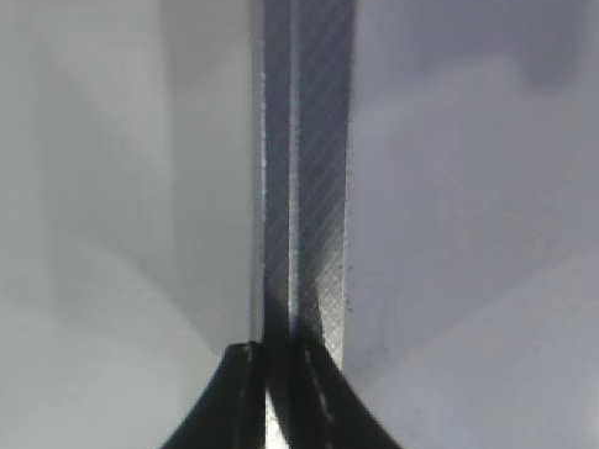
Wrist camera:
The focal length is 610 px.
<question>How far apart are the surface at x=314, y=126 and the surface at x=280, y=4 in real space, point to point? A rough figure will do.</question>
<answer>23 millimetres</answer>
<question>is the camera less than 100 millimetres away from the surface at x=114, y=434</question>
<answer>No</answer>
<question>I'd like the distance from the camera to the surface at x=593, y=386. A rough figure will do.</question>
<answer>147 millimetres</answer>
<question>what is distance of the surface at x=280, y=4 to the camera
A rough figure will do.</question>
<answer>110 millimetres</answer>
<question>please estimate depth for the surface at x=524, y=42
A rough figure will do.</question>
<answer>119 millimetres</answer>
